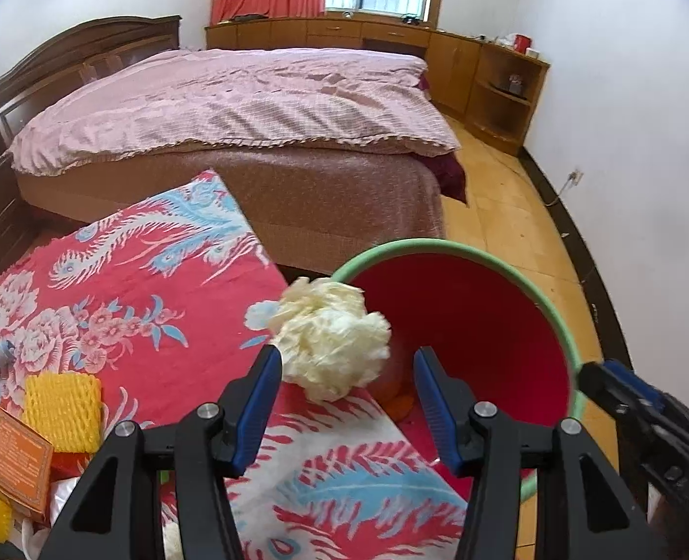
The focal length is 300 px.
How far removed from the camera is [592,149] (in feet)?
3.234

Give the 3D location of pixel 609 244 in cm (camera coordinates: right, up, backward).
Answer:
(108.8, 14.2, -87.8)

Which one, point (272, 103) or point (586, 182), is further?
point (586, 182)

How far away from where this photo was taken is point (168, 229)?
249 mm

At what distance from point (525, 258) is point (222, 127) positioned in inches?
47.49

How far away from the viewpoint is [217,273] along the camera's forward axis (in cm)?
21.7

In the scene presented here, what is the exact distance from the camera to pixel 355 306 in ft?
0.529

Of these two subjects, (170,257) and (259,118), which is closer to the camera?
(170,257)

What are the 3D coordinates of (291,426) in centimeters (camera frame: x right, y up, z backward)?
(-2.9, -7.9, -14.8)

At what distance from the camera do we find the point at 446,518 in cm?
11.3

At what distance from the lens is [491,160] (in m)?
1.762

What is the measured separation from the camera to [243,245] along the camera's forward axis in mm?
239

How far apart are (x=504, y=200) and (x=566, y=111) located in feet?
2.428

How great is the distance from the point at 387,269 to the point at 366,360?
148mm

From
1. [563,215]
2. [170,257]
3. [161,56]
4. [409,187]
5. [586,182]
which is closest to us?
[170,257]

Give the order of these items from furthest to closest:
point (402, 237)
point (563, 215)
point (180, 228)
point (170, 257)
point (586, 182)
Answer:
point (563, 215) → point (586, 182) → point (402, 237) → point (180, 228) → point (170, 257)

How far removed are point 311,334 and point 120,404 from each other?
13.5cm

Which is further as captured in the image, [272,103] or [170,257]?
[272,103]

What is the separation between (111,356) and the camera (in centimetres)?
16.0

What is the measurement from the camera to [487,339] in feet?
1.074

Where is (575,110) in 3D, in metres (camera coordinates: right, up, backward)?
(1.270, 0.931, -1.097)

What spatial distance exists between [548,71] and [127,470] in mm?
2415

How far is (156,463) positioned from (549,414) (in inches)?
11.05
